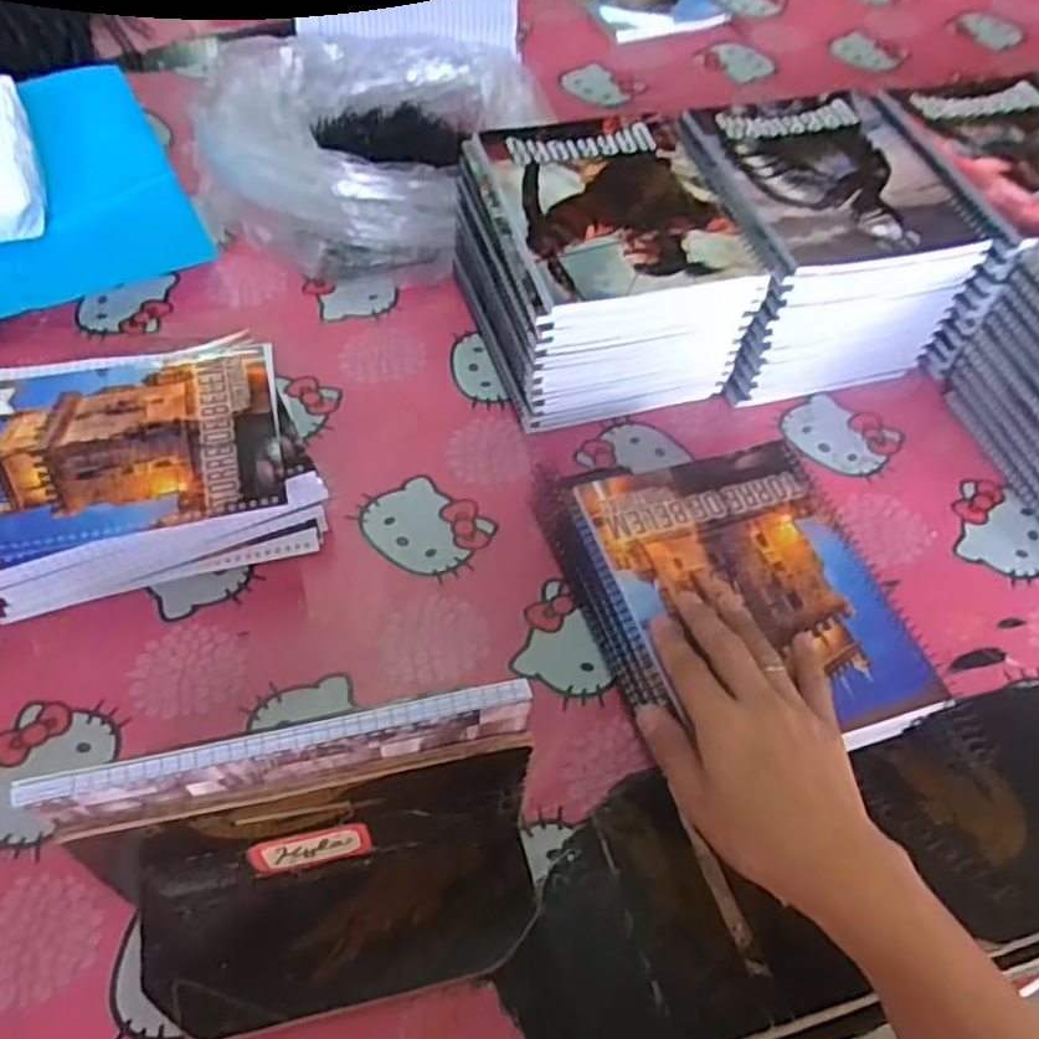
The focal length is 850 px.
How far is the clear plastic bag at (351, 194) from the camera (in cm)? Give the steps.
Endpoints: (190, 116), (543, 116)
Actual size ≈ 30.7 cm
Size in pixels = 543 - 190 = 353 px
Distance from the camera = focal length × actual size / size in pixels = 850 × 30.7 / 353 = 73.9 cm
